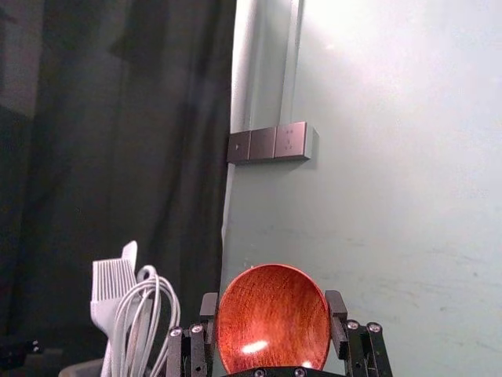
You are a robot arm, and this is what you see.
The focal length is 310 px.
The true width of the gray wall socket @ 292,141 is nine centimetres.
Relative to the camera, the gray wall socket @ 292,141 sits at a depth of seventy-six centimetres.
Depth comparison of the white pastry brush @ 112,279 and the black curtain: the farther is the black curtain.
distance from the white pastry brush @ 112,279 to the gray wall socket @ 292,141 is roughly fifty-nine centimetres
